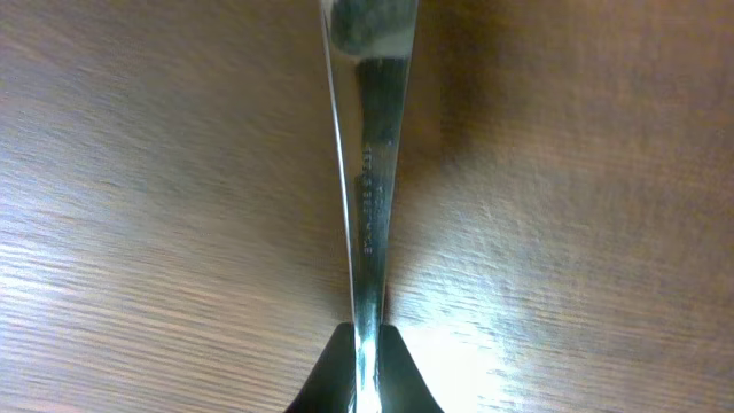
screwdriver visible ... N
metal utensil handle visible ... Y
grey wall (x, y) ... can't see any grey wall
